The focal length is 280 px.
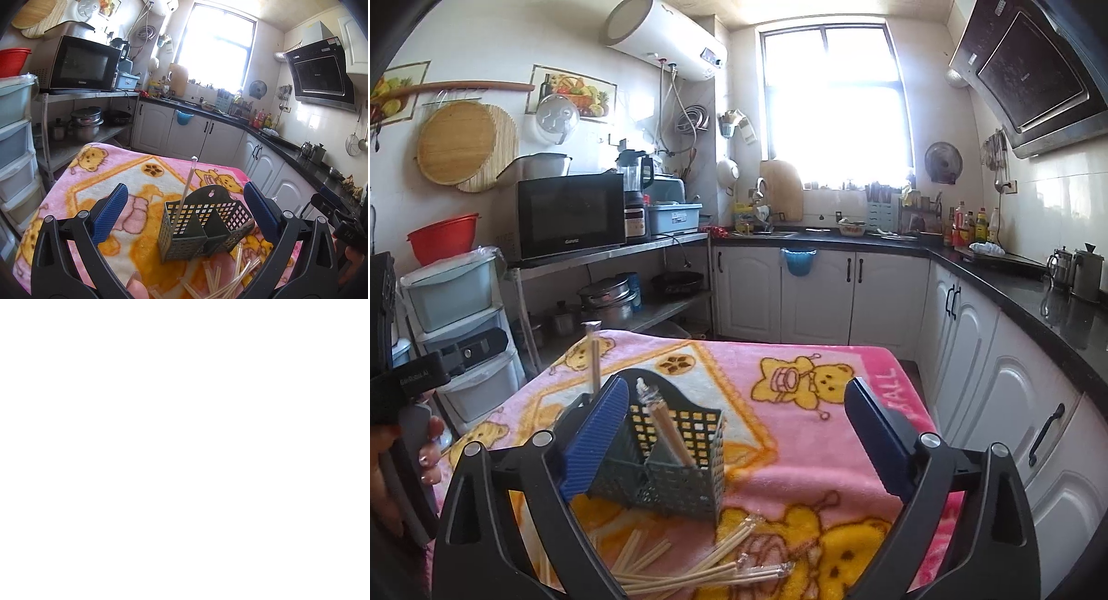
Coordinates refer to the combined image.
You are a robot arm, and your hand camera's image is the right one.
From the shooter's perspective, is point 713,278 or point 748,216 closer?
point 713,278

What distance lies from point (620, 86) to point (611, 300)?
1325 millimetres

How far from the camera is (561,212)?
2.488 feet

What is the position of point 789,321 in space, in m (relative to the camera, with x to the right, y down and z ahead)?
(0.314, 0.107, 1.635)

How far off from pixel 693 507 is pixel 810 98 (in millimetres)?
2444

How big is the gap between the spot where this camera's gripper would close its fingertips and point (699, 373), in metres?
0.45

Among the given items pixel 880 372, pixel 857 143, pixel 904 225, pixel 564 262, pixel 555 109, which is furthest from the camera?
pixel 857 143

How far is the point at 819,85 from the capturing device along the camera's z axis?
167.5 centimetres

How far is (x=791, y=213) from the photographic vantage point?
1.95 meters

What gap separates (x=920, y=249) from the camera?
119.8 centimetres

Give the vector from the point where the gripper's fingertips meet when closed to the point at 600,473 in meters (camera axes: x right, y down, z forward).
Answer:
(-0.148, 0.147, 0.111)

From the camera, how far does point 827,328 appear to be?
154.9cm

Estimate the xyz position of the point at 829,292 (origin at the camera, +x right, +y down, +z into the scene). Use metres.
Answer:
(0.503, -0.063, 1.479)

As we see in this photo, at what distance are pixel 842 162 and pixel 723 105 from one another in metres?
0.98

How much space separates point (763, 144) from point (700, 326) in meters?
1.45

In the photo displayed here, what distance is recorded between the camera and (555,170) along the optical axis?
0.74 m

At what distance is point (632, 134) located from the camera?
56.03 inches

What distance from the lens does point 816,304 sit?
1.53 metres

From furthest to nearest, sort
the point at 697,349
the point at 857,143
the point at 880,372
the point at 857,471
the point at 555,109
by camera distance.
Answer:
the point at 857,143 > the point at 555,109 > the point at 697,349 > the point at 880,372 > the point at 857,471

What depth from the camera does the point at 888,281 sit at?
1.32 meters

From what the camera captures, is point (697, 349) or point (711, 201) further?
point (711, 201)

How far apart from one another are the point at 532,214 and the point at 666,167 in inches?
50.35

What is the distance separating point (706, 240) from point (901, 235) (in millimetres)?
1255

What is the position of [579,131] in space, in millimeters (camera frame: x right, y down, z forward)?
(-805, -892, 1095)

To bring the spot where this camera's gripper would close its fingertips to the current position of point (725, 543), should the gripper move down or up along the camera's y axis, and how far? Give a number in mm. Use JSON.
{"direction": "down", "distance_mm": 213}

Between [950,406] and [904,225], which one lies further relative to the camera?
[904,225]

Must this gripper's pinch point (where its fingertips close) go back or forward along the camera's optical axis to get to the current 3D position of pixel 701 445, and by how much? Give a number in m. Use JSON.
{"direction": "forward", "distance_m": 0.161}
